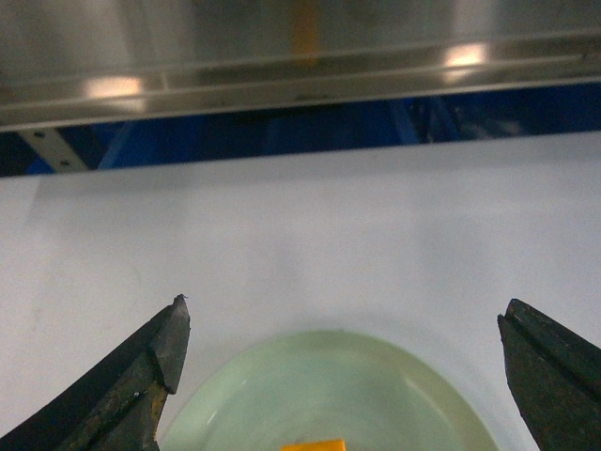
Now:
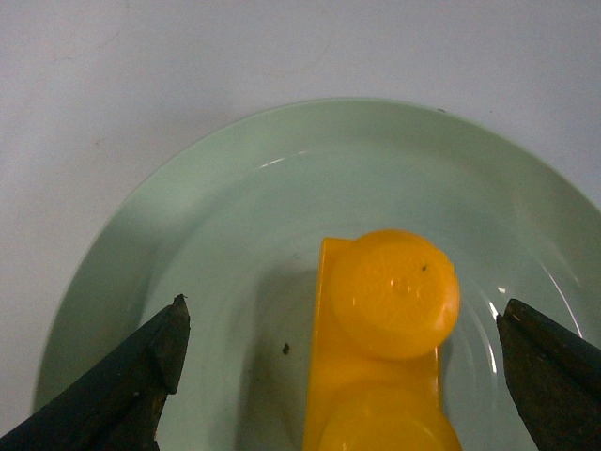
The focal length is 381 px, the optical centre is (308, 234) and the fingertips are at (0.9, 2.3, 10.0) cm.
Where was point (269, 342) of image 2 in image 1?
out of view
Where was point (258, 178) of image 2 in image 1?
[243, 391]
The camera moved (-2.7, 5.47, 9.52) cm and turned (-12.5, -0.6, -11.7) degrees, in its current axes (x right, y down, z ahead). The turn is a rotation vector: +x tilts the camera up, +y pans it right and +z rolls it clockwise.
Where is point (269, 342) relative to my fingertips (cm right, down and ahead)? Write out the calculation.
In image 1: out of view, so can't triangulate
Estimated depth ≈ 12.2 cm
Right of the camera = (x - centre x) × depth / focal length = (269 - 308) × 12.2 / 381 = -1.2 cm
Down from the camera = (y - centre y) × depth / focal length = (342 - 234) × 12.2 / 381 = 3.5 cm
Offset = (right, down, depth) - fingertips = (-1.2, 3.5, 12.2) - (0.9, 2.3, 10.0) = (-2.1, 1.2, 2.2) cm
If I closed now, would that point be between the fingertips? no
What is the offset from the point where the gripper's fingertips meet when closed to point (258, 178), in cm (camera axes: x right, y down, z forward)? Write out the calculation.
In image 1: (243, 391)
Lens distortion: small
Without the rotation = (243, 391) rotated by (12.5, 0.6, 11.7) degrees = (230, 286)
Parallax in y = 286 - 178 = 108 px
Pixels from centre = 286 - 234 = 52 px
Depth = (focal length × move down - pixels from centre × move ahead) / parallax = (381 × 5.47 - 52 × 9.52) / 108 = (2084.07 - 495.04) / 108 = 1589.03 / 108 = 14.7 cm
Right of the camera = (x - centre x) × depth / focal length = (258 - 308) × 14.7 / 381 = -1.9 cm
Down from the camera = (y - centre y) × depth / focal length = (178 - 234) × 14.7 / 381 = -2.2 cm
Offset = (right, down, depth) - fingertips = (-1.9, -2.2, 14.7) - (0.9, 2.3, 10.0) = (-2.8, -4.5, 4.7) cm
If I closed now, would that point be between the fingertips? no
